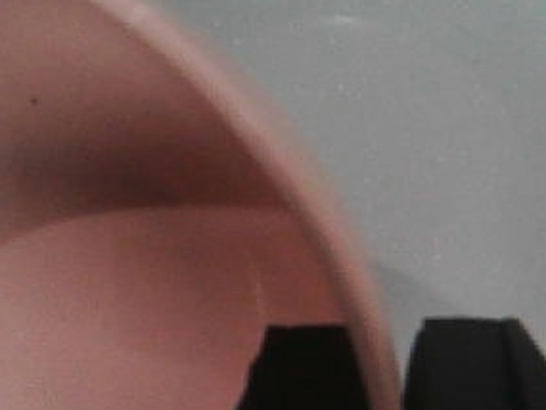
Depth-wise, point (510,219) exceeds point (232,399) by 3.8 centimetres.
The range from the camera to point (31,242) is 16.9 centimetres.
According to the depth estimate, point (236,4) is 21.2 centimetres from the camera.
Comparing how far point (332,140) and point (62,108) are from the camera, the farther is point (332,140).
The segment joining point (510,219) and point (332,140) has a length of 4.3 centimetres.
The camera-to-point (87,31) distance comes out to 13.7 centimetres.
